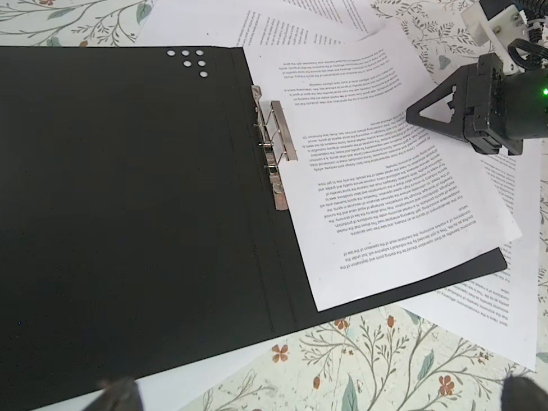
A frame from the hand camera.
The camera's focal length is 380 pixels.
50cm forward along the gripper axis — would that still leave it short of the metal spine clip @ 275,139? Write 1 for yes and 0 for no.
0
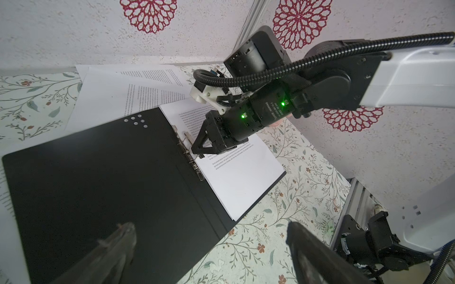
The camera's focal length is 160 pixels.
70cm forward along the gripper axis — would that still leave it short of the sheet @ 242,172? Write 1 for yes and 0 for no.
0
